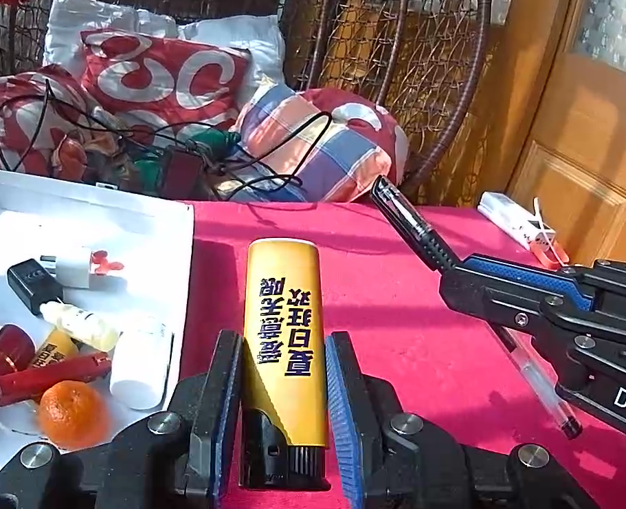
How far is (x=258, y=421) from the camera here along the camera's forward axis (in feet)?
0.34

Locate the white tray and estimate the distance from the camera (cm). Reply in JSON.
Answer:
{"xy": [157, 206], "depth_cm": 38.9}

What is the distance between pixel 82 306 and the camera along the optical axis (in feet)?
0.94

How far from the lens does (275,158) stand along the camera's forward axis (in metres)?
0.69

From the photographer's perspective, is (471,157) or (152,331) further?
(471,157)

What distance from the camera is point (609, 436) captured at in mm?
315

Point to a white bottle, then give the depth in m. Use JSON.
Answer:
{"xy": [141, 367], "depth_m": 0.225}

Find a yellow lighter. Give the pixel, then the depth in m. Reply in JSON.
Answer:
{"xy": [282, 337], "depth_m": 0.118}

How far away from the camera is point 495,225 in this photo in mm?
718

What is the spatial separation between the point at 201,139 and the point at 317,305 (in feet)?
2.20

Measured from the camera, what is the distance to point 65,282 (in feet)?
0.96

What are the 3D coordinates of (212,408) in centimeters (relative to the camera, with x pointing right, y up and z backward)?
(-2.1, -3.3, -8.4)

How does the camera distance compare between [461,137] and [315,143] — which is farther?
[461,137]

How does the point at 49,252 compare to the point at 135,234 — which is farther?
the point at 135,234

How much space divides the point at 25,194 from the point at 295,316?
369mm

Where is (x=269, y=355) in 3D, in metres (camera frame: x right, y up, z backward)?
(-0.012, -0.028, -0.114)

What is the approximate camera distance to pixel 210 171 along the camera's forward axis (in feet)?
2.26

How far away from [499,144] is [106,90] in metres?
0.77

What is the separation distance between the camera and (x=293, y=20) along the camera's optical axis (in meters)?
0.95

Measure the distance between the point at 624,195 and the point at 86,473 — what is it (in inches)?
30.78
